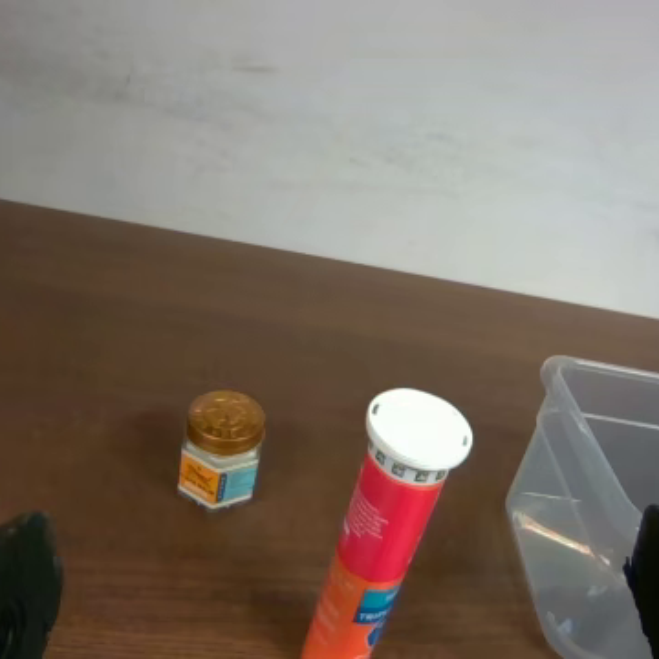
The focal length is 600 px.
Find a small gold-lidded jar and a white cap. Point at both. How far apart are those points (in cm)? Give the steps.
Small gold-lidded jar: at (226, 414), depth ≈ 30.0 cm
White cap: at (420, 431), depth ≈ 18.0 cm
Difference in the image plane ≈ 8.5 cm
Depth difference = 30.0 − 18.0 = 12.0 cm
Straight-line distance = √(difference in the image plane² + depth difference²) = √(8.5² + 12.0²) = 14.7 cm
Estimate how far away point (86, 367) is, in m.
0.394
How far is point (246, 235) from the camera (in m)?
0.618
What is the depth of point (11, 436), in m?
0.328
